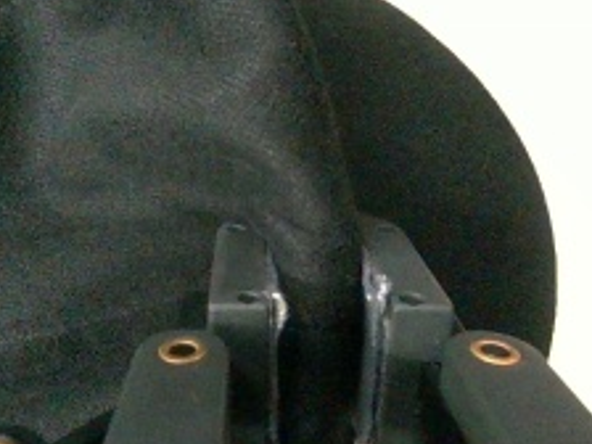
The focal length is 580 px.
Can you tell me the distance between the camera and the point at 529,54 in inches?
15.05

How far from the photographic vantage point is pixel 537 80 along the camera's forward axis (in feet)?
1.237

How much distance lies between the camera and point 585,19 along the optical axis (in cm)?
38.0

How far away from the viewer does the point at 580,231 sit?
13.90 inches

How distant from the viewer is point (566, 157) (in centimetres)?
36.3

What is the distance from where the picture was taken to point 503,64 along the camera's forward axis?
0.385 meters

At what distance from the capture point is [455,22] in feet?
1.304

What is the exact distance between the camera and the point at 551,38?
382 mm

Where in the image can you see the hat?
(17, 159)
